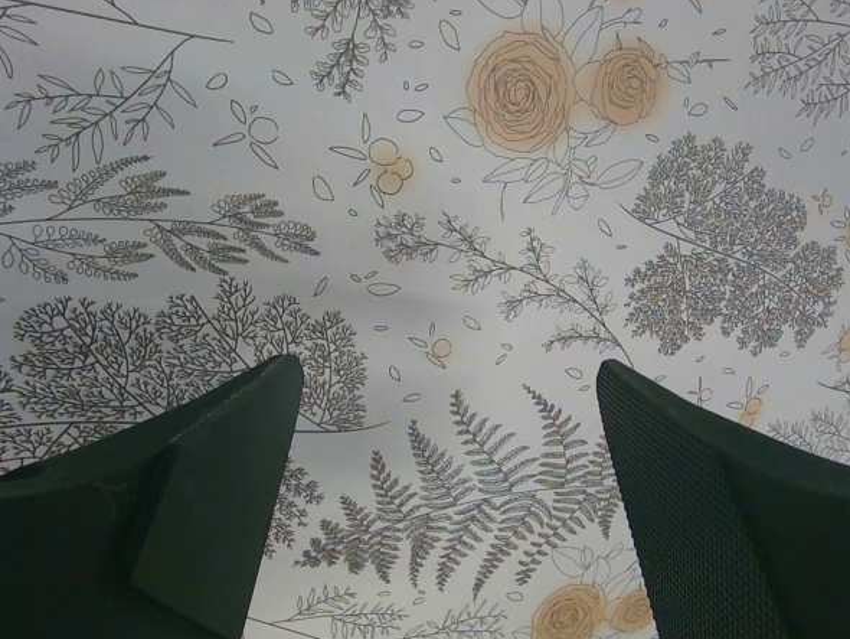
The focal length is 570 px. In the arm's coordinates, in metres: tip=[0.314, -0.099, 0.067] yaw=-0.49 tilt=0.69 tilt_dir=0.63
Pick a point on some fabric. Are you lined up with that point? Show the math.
Fabric: pixel (453, 176)
Spot straight below the gripper: (394, 315)
Gap right in the image ≈ 0.020 m
Gap up in the image ≈ 0.047 m
Image right, in the arm's axes = (cos(yaw), sin(yaw)) = (cos(-0.49), sin(-0.49)) = (0.882, -0.471)
Image up, in the arm's axes = (-sin(yaw), cos(yaw)) = (0.471, 0.882)
Move = gap right × image right + gap up × image up = 0.020 × (0.882, -0.471) + 0.047 × (0.471, 0.882) = (0.040, 0.032) m
Target = tip + move = (0.314, -0.099) + (0.040, 0.032) = (0.354, -0.067) m
Distance to move = √(0.040² + 0.032²) = 0.051 m
Lined up (within 0.02 m)? 0.051 ≥ 0.02, so no
